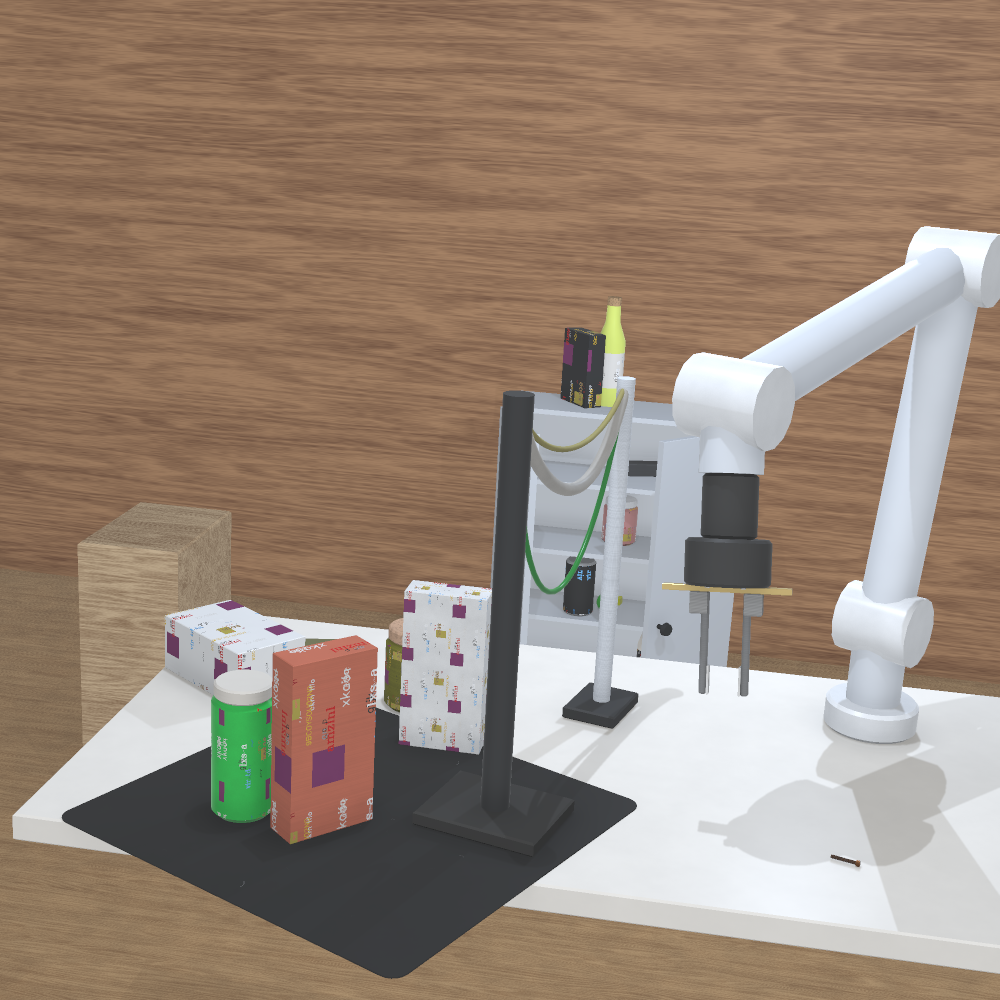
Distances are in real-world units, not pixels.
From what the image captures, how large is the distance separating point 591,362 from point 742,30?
1007 mm

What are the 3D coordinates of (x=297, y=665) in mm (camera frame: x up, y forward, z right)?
(-152, 1338, -186)

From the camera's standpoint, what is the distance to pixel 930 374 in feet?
5.328

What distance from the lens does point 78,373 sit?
403.4 centimetres

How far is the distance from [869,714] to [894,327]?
1.481 feet

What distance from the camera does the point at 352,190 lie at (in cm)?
376.2

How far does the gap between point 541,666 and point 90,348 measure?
253.9cm

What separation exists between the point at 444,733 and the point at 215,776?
0.281 meters

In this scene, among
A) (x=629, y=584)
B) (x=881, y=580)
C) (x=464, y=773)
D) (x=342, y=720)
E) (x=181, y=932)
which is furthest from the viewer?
(x=629, y=584)

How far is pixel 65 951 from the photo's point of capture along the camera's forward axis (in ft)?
7.983

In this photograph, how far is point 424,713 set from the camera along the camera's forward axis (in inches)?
62.59

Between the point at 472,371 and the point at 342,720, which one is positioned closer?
the point at 342,720

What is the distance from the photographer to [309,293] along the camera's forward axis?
3.855 m

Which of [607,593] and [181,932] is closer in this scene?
[607,593]

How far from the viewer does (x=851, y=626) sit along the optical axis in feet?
5.482

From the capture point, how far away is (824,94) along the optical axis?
3.495m

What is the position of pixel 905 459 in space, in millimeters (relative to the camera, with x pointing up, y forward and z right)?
(46, 1641, 456)

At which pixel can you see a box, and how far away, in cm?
[444,666], 157.1 cm
